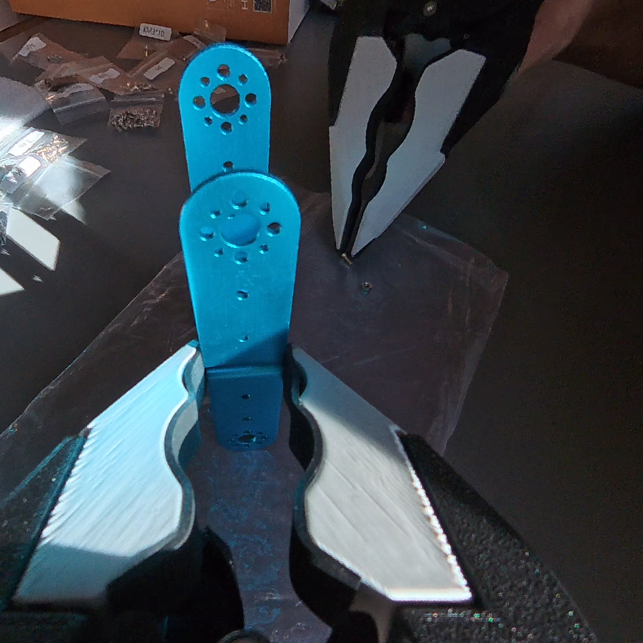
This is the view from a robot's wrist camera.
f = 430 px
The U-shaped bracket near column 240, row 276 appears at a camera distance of 107 mm.
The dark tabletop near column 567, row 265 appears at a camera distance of 281 mm.
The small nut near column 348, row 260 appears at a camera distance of 262 mm.
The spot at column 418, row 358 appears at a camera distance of 225 mm.
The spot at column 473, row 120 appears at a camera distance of 233 mm.
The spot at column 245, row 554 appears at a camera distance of 152 mm.
